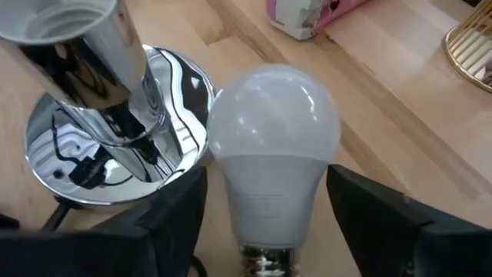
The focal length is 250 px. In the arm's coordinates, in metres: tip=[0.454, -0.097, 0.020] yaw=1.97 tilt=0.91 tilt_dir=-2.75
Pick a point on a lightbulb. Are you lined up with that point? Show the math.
Lightbulb: at (274, 131)
Spot straight below the gripper: (270, 179)
Offset right in the picture ≈ 0.000 m
Offset up in the picture ≈ 0.010 m
Picture right, in the arm's axes = (cos(yaw), sin(yaw)) = (cos(1.97), sin(1.97)) = (-0.389, 0.921)
Picture up, in the arm's axes = (-sin(yaw), cos(yaw)) = (-0.921, -0.389)
Move = offset right × picture right + offset up × picture up = 0.000 × (-0.389, 0.921) + 0.010 × (-0.921, -0.389) = (-0.009, -0.004) m
Target = tip + move = (0.454, -0.097) + (-0.009, -0.004) = (0.445, -0.101) m
Distance to move = √((-0.009)² + (-0.004)²) = 0.010 m
Lined up (within 0.02 m)? 0.010 < 0.02, so yes
